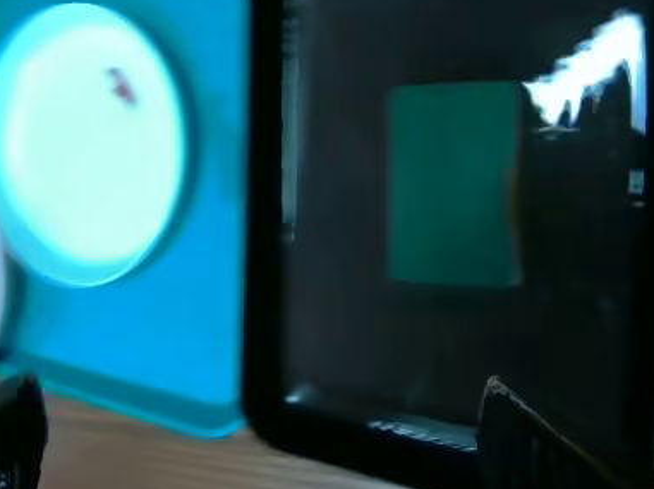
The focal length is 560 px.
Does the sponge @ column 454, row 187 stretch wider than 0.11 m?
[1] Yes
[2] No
2
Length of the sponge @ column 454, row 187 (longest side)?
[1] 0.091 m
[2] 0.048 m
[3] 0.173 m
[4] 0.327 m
1
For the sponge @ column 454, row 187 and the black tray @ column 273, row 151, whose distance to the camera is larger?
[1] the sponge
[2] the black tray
2
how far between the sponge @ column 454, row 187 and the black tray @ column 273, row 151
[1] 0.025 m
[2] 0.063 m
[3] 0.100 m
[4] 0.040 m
3
